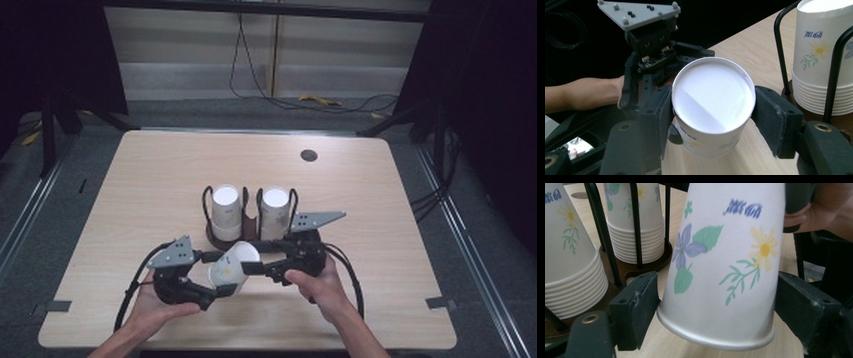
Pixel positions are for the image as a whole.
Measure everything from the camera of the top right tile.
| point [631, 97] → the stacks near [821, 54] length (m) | 0.19 |
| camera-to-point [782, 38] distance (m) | 0.37 |
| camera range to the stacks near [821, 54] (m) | 0.15 |
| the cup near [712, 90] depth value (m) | 0.09 |
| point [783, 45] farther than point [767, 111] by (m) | 0.27 |
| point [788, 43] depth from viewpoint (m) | 0.35 |
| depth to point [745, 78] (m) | 0.09 |
